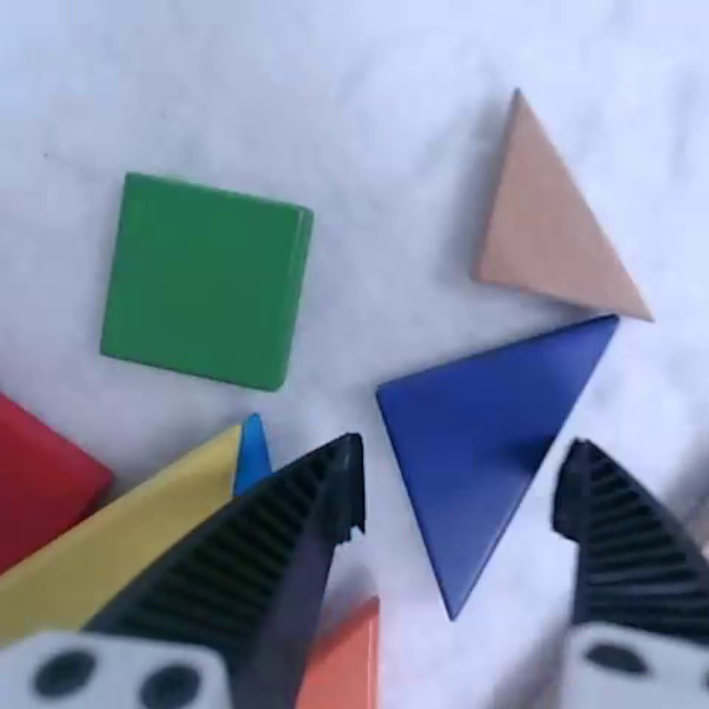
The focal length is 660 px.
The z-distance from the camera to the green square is 12.3 cm.
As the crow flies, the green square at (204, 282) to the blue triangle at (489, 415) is 5.9 cm.
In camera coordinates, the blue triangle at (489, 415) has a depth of 12.9 cm.
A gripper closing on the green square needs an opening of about 3.5 cm.
